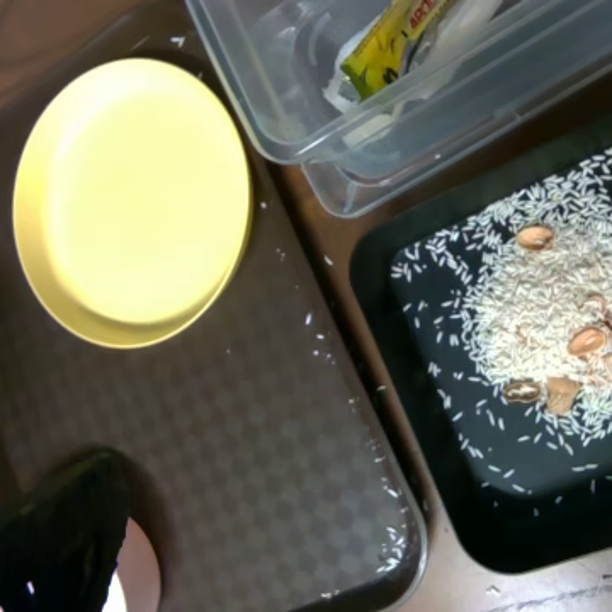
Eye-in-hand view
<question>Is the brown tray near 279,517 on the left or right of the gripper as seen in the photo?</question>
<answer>left</answer>
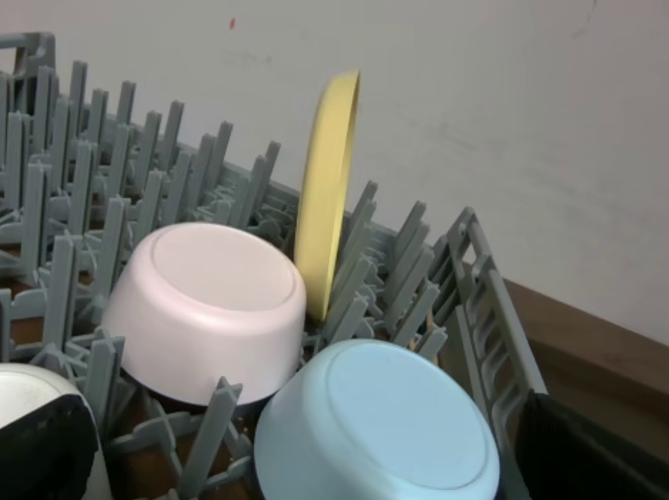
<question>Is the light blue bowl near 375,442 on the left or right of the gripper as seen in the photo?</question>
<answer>right</answer>
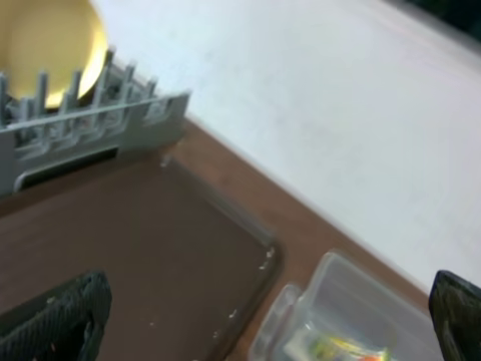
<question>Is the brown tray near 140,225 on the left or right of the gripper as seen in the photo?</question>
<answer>left</answer>
